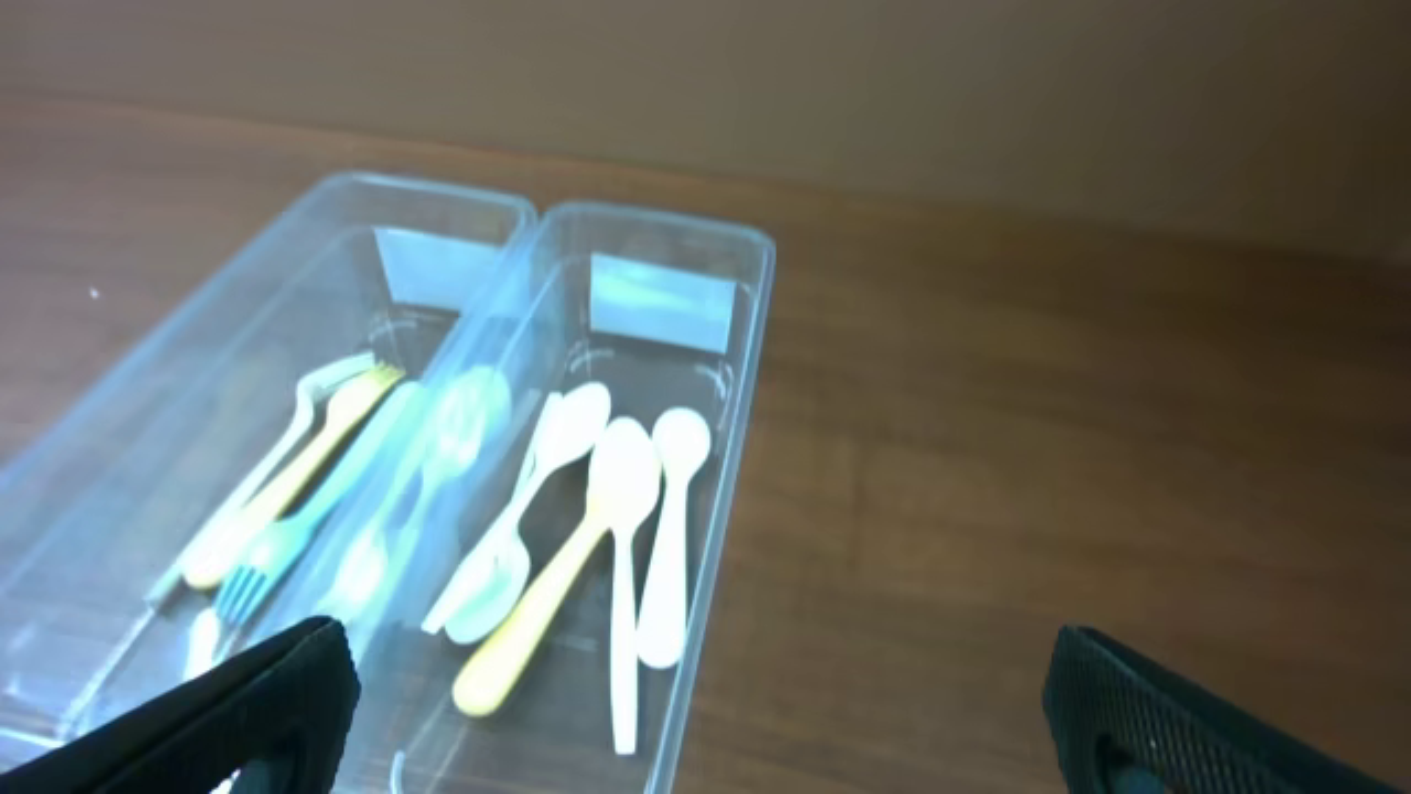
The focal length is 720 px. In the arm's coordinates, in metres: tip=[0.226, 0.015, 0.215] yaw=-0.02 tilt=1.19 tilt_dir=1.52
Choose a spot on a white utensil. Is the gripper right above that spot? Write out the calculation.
White utensil: pixel (684, 431)
Where the gripper would land: below the picture
Error right in the picture: about 0.008 m
Error up in the picture: about 0.232 m
Picture right, in the arm's axes = (cos(yaw), sin(yaw)) = (cos(-0.02), sin(-0.02)) = (1.000, -0.020)
Picture up, in the arm's axes = (-sin(yaw), cos(yaw)) = (0.020, 1.000)
Move = error right * picture right + error up * picture up = 0.008 * (1.000, -0.020) + 0.232 * (0.020, 1.000) = (0.013, 0.232) m
Goal = tip + move = (0.226, 0.015) + (0.013, 0.232) = (0.239, 0.247) m
Distance to move = sqrt(0.013^2 + 0.232^2) = 0.232 m
Lined up (within 0.02 m)? 0.232 >= 0.02, so no
